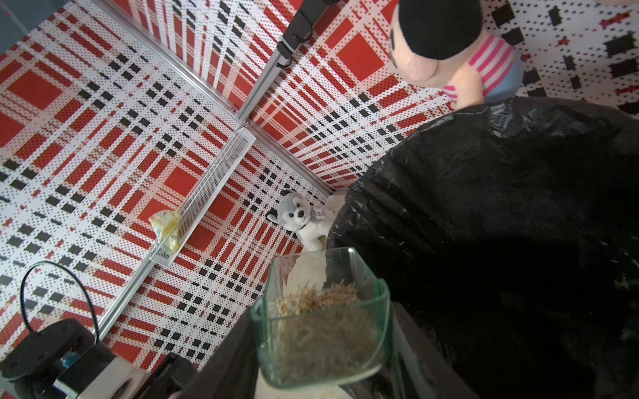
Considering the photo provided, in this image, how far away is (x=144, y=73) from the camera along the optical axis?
27.34 inches

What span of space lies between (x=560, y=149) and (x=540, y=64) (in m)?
0.227

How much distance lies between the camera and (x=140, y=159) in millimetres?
680

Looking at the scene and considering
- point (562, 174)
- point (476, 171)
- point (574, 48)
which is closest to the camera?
point (562, 174)

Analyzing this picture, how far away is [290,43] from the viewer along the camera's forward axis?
1.351 feet

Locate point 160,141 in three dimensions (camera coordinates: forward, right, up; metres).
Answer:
(0.707, -0.512, 0.161)

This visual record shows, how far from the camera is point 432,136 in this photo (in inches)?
9.49

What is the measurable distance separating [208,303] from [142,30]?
0.834m

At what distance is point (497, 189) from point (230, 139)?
2.490 feet

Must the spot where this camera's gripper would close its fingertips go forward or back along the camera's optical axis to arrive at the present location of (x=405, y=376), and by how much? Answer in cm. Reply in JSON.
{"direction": "back", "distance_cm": 1.8}

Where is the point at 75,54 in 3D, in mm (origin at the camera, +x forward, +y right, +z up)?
(621, -686, 367)

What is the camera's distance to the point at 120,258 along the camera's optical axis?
25.43 inches

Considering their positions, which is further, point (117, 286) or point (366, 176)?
point (117, 286)

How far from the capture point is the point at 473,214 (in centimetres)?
27.6

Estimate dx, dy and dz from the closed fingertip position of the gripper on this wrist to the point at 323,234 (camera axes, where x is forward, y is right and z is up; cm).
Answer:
(65.9, 0.7, -6.8)

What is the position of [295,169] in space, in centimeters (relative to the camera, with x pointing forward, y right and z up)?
(92.6, -11.0, 10.5)

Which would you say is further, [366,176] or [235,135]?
[235,135]

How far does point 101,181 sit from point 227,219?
352 mm

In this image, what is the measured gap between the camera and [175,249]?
2.104 ft

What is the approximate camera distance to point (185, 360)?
10.26 inches

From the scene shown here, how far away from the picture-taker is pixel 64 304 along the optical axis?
1.905 ft

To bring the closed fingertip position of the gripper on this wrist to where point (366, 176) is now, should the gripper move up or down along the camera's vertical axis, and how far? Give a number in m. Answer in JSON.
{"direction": "up", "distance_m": 0.073}

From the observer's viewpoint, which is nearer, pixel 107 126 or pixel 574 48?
pixel 574 48

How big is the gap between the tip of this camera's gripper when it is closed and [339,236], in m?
0.169

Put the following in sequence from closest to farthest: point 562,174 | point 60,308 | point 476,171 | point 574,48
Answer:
point 562,174, point 476,171, point 574,48, point 60,308

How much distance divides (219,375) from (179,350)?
88.7cm

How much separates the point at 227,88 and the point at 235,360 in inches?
31.92
